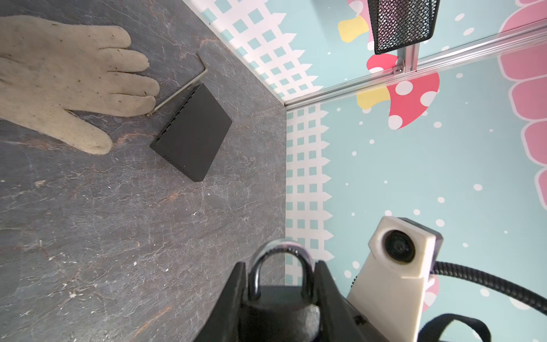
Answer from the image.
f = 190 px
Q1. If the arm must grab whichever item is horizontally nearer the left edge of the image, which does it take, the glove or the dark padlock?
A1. The glove.

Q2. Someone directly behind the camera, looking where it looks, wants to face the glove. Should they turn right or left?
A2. Left.

